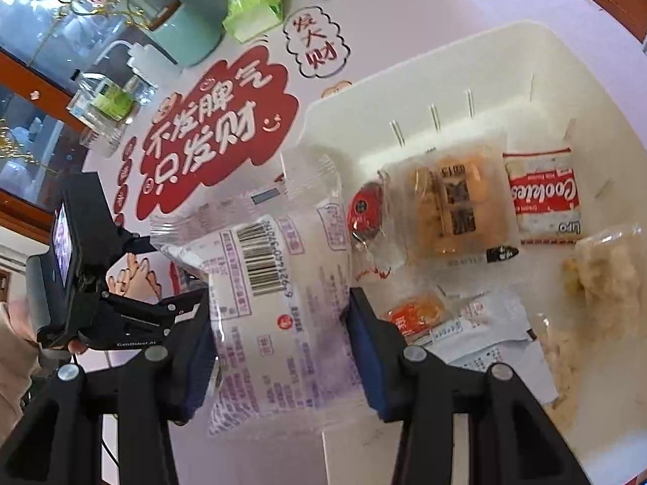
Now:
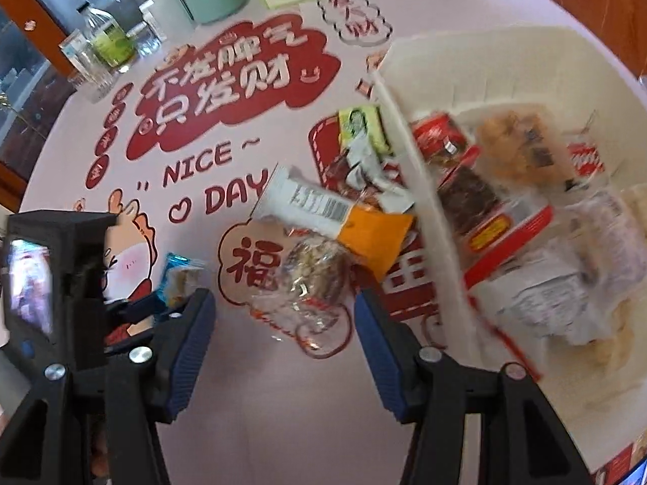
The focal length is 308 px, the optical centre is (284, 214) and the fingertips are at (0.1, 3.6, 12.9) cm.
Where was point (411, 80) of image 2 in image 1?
[341, 136]
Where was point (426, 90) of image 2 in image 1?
[362, 138]
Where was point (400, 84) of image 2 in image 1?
[330, 141]
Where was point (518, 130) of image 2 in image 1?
[442, 187]
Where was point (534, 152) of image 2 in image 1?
[461, 213]
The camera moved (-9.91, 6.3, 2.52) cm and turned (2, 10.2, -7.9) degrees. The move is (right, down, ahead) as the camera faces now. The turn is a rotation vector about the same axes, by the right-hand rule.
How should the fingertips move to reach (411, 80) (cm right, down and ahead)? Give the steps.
In image 1: (341, 136)
Lens distortion: too large to triangulate
Estimated depth ≈ 23.3 cm
Right of the camera ≈ 11.1 cm
Down from the camera ≈ -11.6 cm
Offset = (right, down, depth) − fingertips = (11.1, -11.6, 23.3) − (0.1, 3.6, 12.9) = (11.0, -15.2, 10.4) cm
Would closing now pinch that exact spot? no
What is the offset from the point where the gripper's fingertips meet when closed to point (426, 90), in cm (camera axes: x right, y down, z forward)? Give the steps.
In image 1: (362, 138)
Lens distortion: too large to triangulate
Estimated depth ≈ 24.2 cm
Right of the camera ≈ 12.9 cm
Down from the camera ≈ -11.2 cm
Offset = (right, down, depth) − fingertips = (12.9, -11.2, 24.2) − (0.1, 3.6, 12.9) = (12.8, -14.8, 11.3) cm
Would closing now pinch that exact spot? no
